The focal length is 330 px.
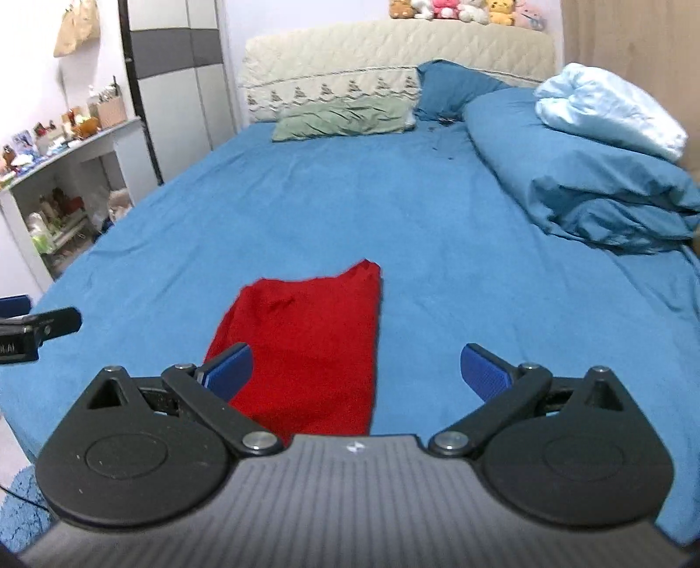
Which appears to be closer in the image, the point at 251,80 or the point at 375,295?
the point at 375,295

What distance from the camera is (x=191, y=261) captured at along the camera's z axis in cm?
69.8

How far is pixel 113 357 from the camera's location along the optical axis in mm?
452

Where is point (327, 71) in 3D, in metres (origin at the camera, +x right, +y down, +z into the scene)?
(-0.153, -1.145, 1.518)

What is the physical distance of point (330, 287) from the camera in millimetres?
564

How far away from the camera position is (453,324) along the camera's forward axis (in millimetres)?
474

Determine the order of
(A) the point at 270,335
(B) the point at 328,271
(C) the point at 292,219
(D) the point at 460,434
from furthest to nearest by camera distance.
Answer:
(C) the point at 292,219, (B) the point at 328,271, (A) the point at 270,335, (D) the point at 460,434

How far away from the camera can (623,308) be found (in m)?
0.42

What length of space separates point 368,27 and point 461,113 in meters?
0.70

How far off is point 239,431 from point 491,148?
1.00 m

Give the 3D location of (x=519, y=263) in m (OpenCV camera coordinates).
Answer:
(0.314, -0.031, 0.564)

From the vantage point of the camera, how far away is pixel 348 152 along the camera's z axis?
1.29 meters

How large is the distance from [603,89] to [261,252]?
0.83m

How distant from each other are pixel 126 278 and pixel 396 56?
1603mm

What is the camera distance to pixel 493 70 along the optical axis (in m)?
1.35

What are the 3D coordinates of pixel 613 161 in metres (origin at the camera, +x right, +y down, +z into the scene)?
(0.527, -0.241, 0.473)

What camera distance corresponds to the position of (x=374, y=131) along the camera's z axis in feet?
4.71

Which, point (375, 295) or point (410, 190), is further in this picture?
point (410, 190)

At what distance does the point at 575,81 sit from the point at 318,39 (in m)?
1.46

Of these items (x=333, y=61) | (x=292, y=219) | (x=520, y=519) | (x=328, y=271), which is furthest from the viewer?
(x=333, y=61)

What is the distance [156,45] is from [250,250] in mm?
1430

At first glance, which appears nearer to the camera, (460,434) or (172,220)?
(460,434)

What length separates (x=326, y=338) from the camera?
468 millimetres
